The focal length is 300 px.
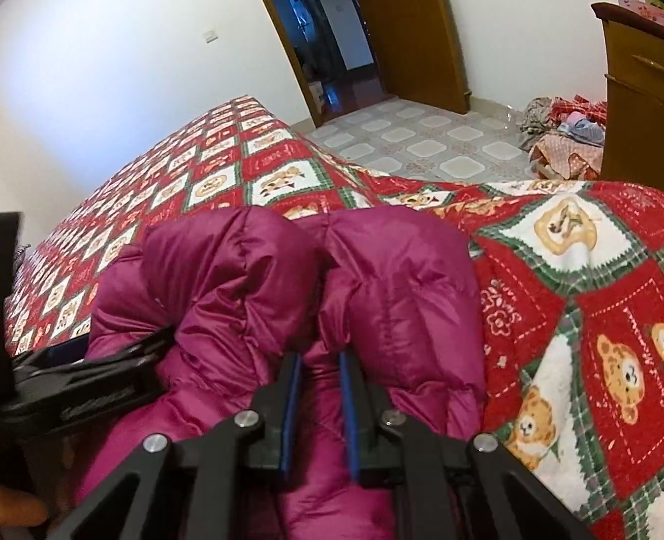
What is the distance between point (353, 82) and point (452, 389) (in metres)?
3.65

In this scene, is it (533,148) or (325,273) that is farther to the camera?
(533,148)

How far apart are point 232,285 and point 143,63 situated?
80.73 inches

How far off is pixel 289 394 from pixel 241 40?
2.11m

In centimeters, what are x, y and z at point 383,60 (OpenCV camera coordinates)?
(43.1, -168.9, 200.8)

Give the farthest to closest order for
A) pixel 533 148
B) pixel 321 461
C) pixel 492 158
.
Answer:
pixel 492 158 > pixel 533 148 > pixel 321 461

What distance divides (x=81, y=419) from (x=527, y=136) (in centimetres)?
161.5

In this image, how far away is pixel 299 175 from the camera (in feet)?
1.03

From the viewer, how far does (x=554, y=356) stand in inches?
3.27

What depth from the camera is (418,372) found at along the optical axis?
0.10m

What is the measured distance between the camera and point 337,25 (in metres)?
2.73

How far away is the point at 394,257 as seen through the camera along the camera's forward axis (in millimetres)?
131

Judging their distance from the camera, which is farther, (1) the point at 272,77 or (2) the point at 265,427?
(1) the point at 272,77

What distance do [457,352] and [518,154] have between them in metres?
1.47

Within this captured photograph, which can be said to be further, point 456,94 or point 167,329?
point 456,94

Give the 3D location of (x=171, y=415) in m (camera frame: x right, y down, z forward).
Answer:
(-0.069, 0.062, 0.107)

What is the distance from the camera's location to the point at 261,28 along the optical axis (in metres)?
1.46

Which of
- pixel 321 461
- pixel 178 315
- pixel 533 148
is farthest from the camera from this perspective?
pixel 533 148

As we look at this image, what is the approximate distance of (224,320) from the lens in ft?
0.40

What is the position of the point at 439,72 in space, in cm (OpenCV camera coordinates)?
(69.8, -126.9, 155.7)

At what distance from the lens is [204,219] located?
12.7 centimetres

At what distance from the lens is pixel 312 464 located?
87 millimetres

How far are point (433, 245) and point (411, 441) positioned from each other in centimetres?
8.8
